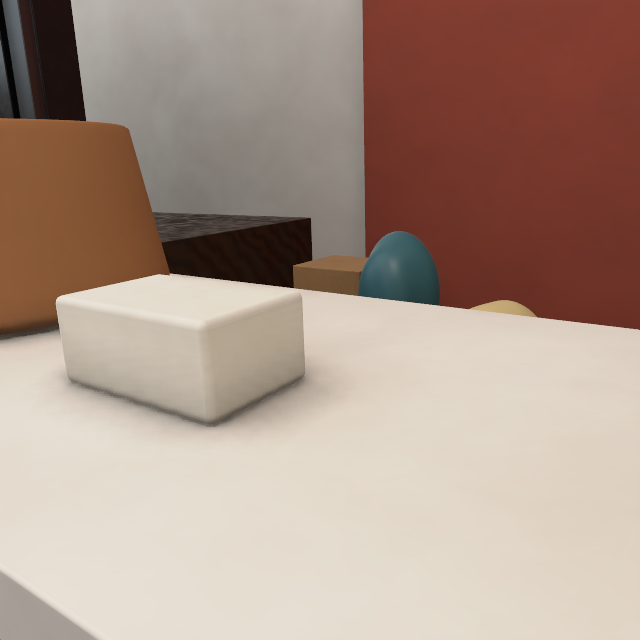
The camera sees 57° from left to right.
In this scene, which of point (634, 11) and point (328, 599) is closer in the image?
point (328, 599)

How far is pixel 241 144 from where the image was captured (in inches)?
81.51

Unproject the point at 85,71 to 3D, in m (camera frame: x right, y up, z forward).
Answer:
(-0.976, 1.034, 2.458)

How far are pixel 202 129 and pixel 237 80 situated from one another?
239mm

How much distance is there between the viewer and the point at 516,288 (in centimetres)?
150.9

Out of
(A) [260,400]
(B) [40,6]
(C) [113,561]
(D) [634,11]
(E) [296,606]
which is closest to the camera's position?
(E) [296,606]

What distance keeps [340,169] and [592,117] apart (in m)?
0.770

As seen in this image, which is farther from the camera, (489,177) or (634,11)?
(489,177)

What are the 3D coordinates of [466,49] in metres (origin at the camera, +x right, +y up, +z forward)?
(0.358, 0.660, 1.442)

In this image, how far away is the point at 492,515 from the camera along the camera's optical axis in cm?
23.8

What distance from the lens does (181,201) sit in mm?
2310

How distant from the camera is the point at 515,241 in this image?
4.863 ft

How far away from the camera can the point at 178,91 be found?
218.3 centimetres

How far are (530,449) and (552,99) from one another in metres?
1.286

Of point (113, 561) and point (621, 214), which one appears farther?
point (621, 214)

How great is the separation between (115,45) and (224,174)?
73.3cm

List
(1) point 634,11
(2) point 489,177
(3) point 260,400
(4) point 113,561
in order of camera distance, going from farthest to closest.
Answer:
(2) point 489,177 → (1) point 634,11 → (3) point 260,400 → (4) point 113,561

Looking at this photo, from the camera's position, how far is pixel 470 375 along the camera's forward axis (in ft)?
1.278

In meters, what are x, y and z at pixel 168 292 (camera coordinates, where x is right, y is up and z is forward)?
(-0.099, 0.018, 0.385)

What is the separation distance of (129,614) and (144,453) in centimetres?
11.4

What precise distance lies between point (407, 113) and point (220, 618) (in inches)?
60.78

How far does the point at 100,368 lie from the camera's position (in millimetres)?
373

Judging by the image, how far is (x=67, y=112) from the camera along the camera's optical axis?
1113 mm
